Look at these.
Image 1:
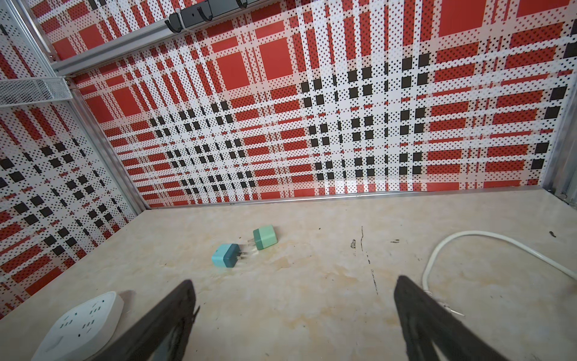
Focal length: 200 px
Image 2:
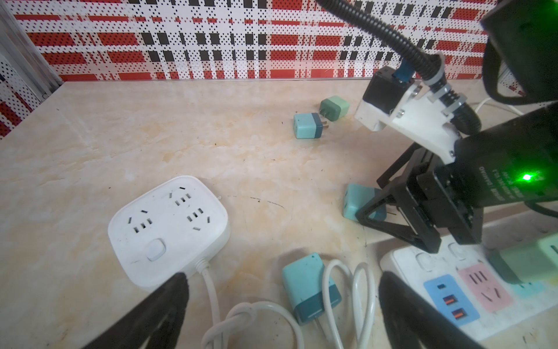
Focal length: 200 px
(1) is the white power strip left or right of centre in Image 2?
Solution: Left
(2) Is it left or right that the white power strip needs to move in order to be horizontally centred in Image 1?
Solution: Right
